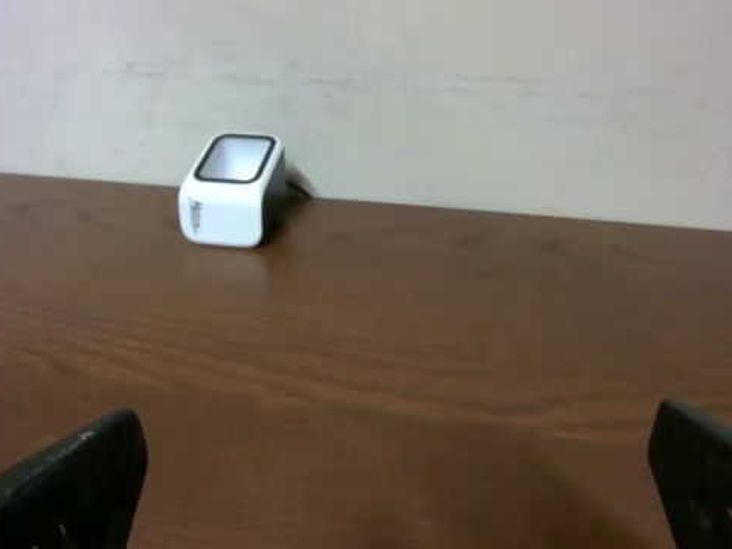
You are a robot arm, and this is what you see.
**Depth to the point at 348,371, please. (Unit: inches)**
13.7

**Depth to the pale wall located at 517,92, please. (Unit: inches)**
20.0

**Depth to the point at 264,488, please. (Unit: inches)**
10.7

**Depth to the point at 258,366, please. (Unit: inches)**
13.9

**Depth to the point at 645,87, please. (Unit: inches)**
18.9

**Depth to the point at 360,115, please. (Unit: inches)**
21.8

